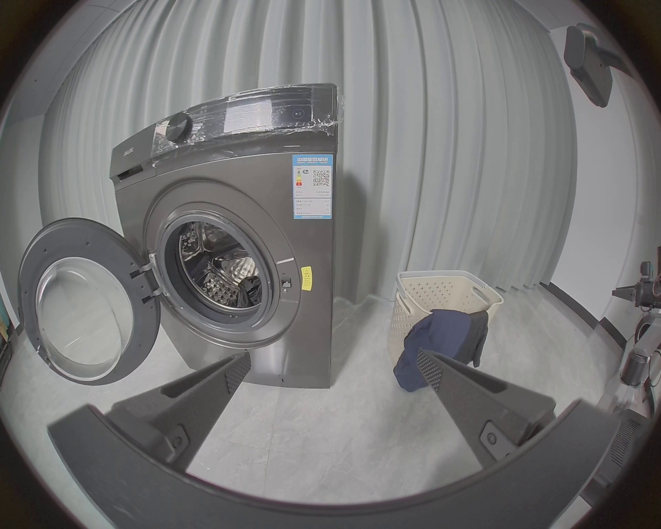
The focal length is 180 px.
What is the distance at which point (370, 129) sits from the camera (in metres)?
0.635

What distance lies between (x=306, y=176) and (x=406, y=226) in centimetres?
70.3

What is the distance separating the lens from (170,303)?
1.365 ft

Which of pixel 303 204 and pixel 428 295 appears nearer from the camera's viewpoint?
pixel 303 204

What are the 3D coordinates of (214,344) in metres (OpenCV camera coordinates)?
(-0.351, 0.243, 0.456)

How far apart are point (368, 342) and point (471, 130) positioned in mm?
1212

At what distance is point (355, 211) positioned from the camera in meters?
0.825

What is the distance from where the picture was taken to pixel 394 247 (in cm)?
92.1

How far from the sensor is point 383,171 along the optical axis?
788mm

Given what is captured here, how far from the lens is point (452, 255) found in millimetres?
936

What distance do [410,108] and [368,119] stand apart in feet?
0.743

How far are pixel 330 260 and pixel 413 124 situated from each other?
2.586 ft

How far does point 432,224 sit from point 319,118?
83.5cm

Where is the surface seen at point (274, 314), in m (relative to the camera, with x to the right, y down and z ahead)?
(-0.135, 0.122, 0.411)

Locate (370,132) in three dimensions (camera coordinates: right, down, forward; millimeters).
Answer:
(170, -559, 641)

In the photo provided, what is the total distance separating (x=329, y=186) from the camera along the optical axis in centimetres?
28.5

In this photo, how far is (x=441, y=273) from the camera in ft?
2.251

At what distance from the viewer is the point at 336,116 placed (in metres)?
0.233

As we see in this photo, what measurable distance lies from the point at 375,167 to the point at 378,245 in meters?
0.414

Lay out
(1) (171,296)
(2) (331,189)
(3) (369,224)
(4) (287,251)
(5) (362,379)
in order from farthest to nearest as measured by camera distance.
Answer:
(3) (369,224) > (5) (362,379) > (1) (171,296) > (4) (287,251) > (2) (331,189)

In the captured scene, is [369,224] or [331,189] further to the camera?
[369,224]

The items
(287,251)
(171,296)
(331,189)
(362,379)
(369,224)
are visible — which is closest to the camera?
(331,189)

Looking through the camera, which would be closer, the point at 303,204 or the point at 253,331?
the point at 303,204
